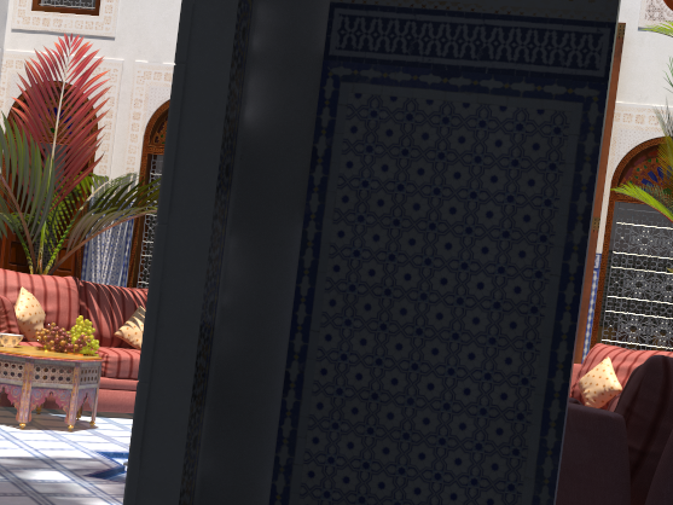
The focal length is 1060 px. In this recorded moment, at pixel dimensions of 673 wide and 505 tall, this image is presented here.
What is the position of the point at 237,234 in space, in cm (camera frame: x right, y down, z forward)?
(-17, -3, 183)

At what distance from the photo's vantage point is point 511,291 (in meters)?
1.70

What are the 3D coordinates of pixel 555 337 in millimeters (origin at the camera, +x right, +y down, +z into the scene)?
(351, 136, 1674)

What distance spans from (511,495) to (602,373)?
140 inches

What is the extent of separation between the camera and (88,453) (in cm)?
416

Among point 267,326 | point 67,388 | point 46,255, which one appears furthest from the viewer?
point 46,255

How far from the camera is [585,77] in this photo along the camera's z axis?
1.70 meters

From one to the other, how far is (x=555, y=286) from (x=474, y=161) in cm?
24

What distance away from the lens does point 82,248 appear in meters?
6.96

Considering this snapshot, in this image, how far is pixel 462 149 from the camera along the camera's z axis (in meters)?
1.73

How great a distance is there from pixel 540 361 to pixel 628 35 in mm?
4975

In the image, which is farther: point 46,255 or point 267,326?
point 46,255

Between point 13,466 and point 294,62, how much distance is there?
2.40 metres

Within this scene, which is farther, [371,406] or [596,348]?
[596,348]

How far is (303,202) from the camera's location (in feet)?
5.93

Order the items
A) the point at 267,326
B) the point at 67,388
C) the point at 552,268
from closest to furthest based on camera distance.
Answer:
1. the point at 552,268
2. the point at 267,326
3. the point at 67,388

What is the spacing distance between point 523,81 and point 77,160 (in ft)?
15.2

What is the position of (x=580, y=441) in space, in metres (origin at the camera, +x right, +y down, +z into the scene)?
(0.53, 0.41, 2.26)

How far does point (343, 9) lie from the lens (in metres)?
1.80

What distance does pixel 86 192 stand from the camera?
6582 mm

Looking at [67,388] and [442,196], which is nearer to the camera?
[442,196]

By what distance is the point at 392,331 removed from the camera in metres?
1.74

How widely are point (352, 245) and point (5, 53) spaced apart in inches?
235
